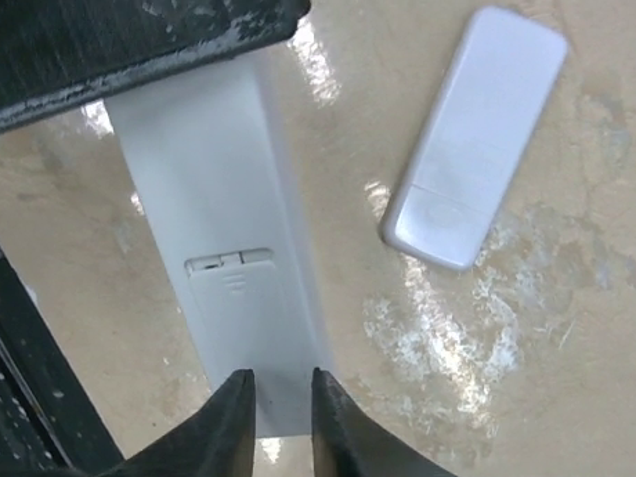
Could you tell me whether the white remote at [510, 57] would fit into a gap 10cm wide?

yes

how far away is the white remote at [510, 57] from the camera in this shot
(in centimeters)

~28.0cm

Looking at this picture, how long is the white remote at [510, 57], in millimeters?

~133mm

